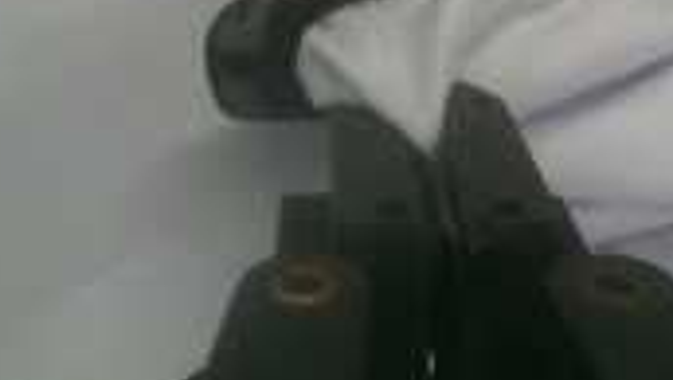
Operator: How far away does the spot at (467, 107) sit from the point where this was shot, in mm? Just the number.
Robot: 108
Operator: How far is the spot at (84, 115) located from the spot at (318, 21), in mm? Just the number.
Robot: 53
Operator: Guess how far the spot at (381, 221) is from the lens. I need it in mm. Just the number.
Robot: 83
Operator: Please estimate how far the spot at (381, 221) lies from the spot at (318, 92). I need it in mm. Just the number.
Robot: 41
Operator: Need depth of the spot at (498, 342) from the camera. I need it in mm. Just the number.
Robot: 81
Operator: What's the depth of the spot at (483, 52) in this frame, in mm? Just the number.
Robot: 133
